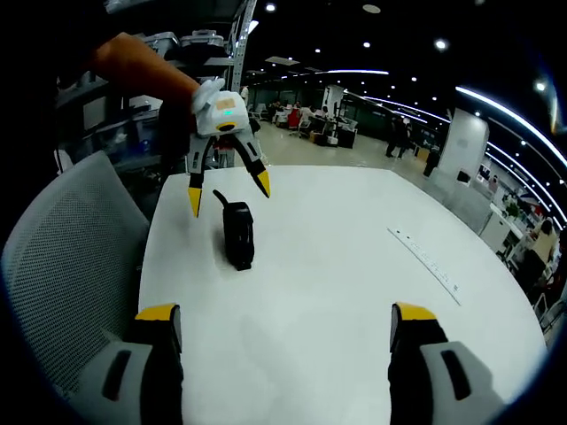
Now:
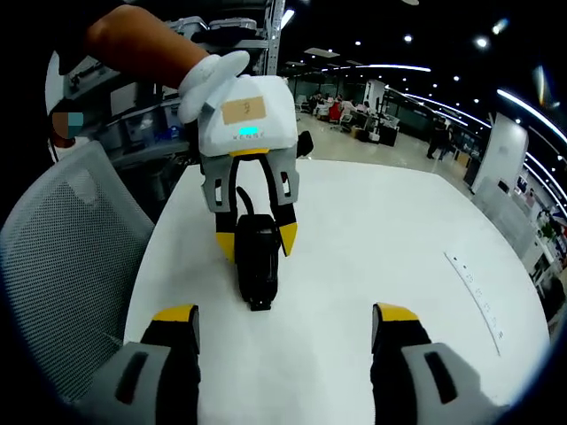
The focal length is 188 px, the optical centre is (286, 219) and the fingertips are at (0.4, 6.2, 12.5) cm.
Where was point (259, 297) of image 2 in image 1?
[242, 259]
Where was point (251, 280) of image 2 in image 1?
[234, 244]
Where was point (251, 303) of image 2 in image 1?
[237, 265]
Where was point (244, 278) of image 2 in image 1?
[228, 243]
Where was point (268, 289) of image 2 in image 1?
[248, 250]
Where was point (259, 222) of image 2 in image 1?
[235, 205]
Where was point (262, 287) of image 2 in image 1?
[243, 248]
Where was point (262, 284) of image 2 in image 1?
[243, 245]
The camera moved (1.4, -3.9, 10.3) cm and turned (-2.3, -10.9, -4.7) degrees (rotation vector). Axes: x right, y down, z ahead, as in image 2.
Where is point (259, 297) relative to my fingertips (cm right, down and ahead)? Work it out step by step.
Same point in image 1: (242, 259)
Lens distortion: too large to triangulate
Depth by eye ≈ 19.7 cm
Right of the camera ≈ -3.0 cm
Down from the camera ≈ 8.9 cm
From the fingertips = (right, down, depth) - fingertips = (-3.0, 8.9, 19.7) - (0.4, 6.2, 12.5) = (-3.4, 2.7, 7.2) cm
Between the fingers? no
